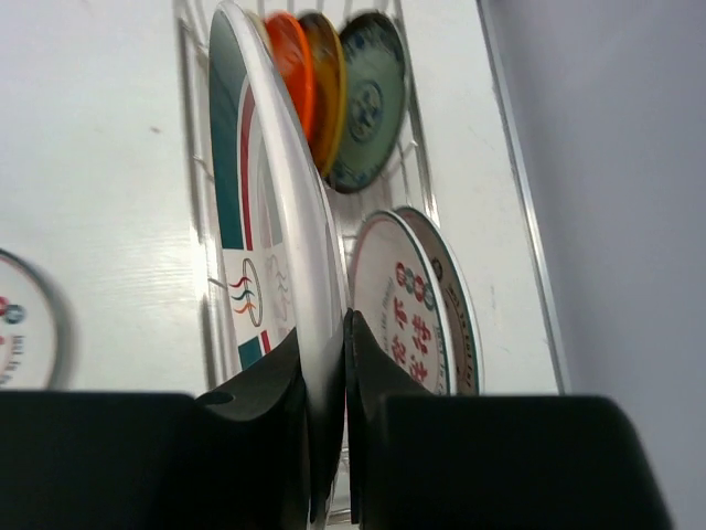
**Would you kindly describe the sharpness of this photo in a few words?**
Somewhat soft and slightly blurry

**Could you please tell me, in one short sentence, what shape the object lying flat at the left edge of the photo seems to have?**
It looks round, though the edge of the photo cuts it off.

**How far is the red-circle plate located at column 403, row 304 from me, looking through this camera?**
Looks like 32.1 centimetres.

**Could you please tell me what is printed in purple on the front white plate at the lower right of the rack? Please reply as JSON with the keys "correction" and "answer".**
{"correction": "The large print on that plate is red, not purple.", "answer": "Large red characters"}

